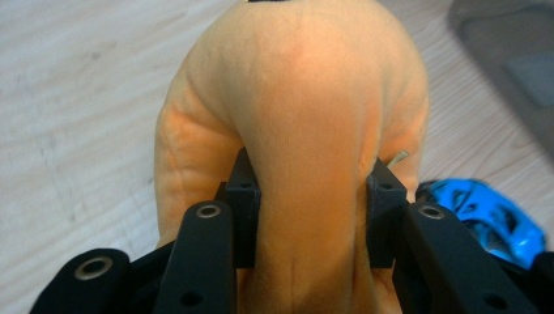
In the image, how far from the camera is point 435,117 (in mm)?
224

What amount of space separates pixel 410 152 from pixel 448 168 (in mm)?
117

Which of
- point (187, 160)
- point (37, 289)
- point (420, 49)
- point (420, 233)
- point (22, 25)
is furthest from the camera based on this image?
point (22, 25)

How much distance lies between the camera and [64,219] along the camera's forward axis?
0.191 metres

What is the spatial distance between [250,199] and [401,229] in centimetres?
4.2

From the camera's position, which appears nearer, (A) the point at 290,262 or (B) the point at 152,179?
(A) the point at 290,262

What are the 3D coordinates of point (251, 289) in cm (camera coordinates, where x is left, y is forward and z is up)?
(0.7, 8.2, -3.8)

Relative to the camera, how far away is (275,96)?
3.07 inches

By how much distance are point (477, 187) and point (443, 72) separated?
0.375 ft

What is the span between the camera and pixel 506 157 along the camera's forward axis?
0.680 feet

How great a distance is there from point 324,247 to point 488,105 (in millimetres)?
229

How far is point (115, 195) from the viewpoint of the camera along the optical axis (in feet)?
0.650

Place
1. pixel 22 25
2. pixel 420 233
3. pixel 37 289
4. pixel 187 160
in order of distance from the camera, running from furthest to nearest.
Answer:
pixel 22 25 → pixel 37 289 → pixel 187 160 → pixel 420 233

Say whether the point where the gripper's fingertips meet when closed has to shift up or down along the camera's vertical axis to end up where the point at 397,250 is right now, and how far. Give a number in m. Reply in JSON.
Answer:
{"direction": "down", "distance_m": 0.018}

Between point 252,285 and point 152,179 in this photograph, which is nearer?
point 252,285

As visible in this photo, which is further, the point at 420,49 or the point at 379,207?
the point at 420,49

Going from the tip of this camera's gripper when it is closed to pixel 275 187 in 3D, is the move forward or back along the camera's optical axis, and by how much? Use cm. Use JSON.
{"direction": "back", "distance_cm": 3.5}

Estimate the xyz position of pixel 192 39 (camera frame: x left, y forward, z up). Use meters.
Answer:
(0.079, 0.266, 0.110)

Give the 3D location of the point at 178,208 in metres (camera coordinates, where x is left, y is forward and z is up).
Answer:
(0.041, 0.118, -0.021)

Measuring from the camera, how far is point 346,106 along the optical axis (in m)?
0.078

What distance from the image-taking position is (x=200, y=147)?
11.2cm

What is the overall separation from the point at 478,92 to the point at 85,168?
317 millimetres

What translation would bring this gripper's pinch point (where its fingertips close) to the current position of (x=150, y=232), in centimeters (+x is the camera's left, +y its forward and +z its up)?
(9.3, 7.3, -4.2)

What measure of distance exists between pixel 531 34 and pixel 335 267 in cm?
32.3

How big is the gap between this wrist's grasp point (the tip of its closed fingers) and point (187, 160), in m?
0.046

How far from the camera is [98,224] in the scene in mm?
189

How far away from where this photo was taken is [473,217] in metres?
0.165
